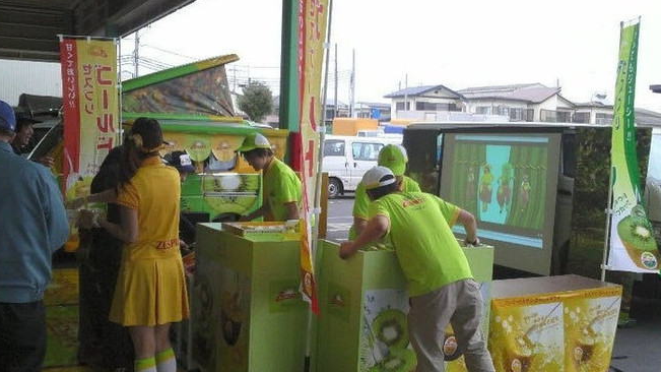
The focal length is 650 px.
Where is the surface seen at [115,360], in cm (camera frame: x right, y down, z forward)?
(-145, 117, 438)

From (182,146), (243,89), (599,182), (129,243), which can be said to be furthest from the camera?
(243,89)

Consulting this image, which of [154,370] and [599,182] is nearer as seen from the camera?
[154,370]

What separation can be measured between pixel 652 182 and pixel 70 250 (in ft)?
22.7

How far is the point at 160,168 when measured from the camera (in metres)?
3.54

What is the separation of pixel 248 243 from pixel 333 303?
2.04 ft

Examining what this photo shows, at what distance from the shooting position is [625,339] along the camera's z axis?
6.25 metres

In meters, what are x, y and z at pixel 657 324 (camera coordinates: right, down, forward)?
(3.44, 1.46, 6.78)

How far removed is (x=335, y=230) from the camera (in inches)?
519

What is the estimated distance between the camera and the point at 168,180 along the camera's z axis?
3.54 metres

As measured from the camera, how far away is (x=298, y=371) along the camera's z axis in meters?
4.00

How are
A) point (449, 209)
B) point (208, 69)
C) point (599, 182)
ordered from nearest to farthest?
point (449, 209), point (599, 182), point (208, 69)

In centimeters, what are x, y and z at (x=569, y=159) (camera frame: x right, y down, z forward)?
(254, -29, 687)

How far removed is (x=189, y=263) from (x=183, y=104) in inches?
210

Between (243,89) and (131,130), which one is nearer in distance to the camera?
(131,130)

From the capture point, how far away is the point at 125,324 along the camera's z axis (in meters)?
3.49

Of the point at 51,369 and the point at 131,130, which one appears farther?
the point at 51,369

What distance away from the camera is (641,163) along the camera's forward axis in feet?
19.6

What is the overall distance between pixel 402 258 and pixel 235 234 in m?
1.11

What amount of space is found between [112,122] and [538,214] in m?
4.85

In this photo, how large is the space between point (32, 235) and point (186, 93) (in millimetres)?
7348

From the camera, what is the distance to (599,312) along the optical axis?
15.2ft

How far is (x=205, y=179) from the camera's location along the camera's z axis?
859cm
